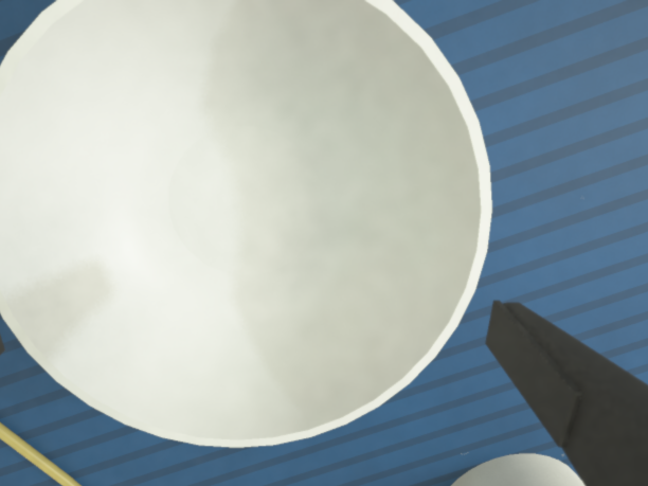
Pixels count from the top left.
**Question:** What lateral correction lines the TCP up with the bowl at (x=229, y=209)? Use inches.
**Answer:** 0.5in to the left to line up with the bowl at (x=229, y=209).

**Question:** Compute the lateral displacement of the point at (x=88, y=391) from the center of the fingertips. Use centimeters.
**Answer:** 5.1cm to the left.

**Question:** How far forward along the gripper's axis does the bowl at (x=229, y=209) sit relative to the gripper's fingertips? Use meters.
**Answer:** About 0.074m along the axis.

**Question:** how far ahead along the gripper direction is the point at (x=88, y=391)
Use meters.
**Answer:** 0.025m ahead.

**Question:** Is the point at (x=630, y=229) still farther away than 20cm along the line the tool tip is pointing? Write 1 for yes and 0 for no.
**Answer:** 0

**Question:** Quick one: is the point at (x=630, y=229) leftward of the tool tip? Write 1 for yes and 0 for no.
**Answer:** 0

